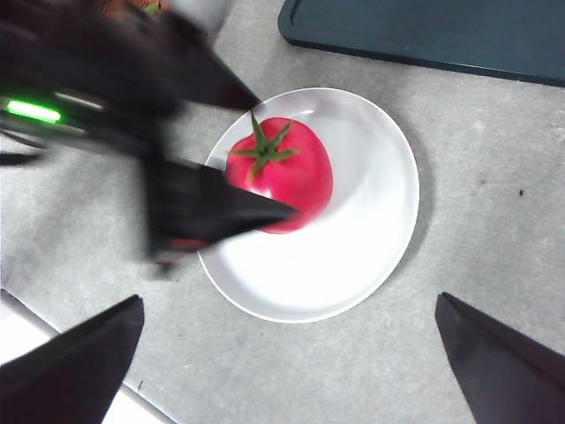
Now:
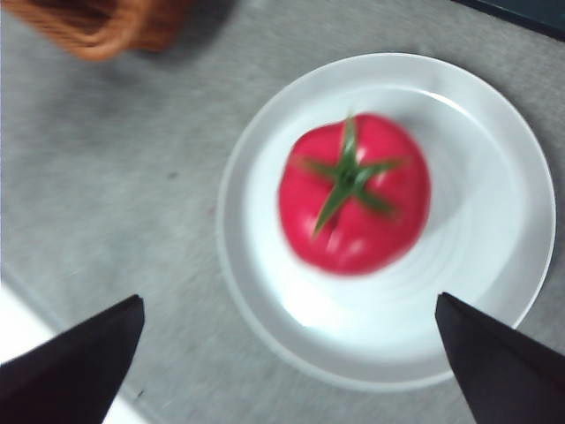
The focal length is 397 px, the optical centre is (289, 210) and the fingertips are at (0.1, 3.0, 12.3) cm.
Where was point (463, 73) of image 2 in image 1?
[341, 92]
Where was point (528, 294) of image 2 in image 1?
[409, 232]
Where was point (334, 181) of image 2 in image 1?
[256, 156]
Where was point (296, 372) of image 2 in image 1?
[262, 334]
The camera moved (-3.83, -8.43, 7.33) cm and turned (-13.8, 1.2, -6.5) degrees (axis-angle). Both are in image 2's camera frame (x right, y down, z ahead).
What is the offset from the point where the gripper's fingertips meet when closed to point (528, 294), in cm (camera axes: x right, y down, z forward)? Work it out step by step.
In image 1: (409, 232)
Lens distortion: small
Without the rotation = (409, 232) rotated by (13.8, -1.2, 6.5) degrees = (403, 149)
Shift in y = 149 − 294 = -145 px
Pixels from centre = 149 − 210 = -61 px
Depth = (focal length × move down − pixels from centre × move ahead) ÷ shift = (397 × (-8.43) − (-61) × 7.33) ÷ (-145) = (-3346.71 − (-447.13)) ÷ (-145) = -2899.58 ÷ (-145) = 20.0 cm
Right of the camera = (x − centre x) × depth ÷ focal length = (528 − 289) × 20.0 ÷ 397 = 12.0 cm
Down from the camera = (y − centre y) × depth ÷ focal length = (294 − 210) × 20.0 ÷ 397 = 4.2 cm
From the fingertips = (right, down, depth) − fingertips = (12.0, 4.2, 20.0) − (0.1, 3.0, 12.3) = (11.9, 1.2, 7.7) cm
Would closing now pinch that exact spot? no
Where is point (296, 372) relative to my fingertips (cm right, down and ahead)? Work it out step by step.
In image 1: (262, 334)
Lens distortion: small
Without the rotation = (262, 334) rotated by (13.8, -1.2, 6.5) degrees = (247, 231)
Shift in y = 231 − 372 = -141 px
Pixels from centre = 231 − 210 = 21 px
Depth = (focal length × move down − pixels from centre × move ahead) ÷ shift = (397 × (-8.43) − 21 × 7.33) ÷ (-141) = (-3346.71 − 153.93) ÷ (-141) = -3500.64 ÷ (-141) = 24.8 cm
Right of the camera = (x − centre x) × depth ÷ focal length = (296 − 289) × 24.8 ÷ 397 = 0.4 cm
Down from the camera = (y − centre y) × depth ÷ focal length = (372 − 210) × 24.8 ÷ 397 = 10.1 cm
From the fingertips = (right, down, depth) − fingertips = (0.4, 10.1, 24.8) − (0.1, 3.0, 12.3) = (0.3, 7.1, 12.5) cm
Would closing now pinch that exact spot? no
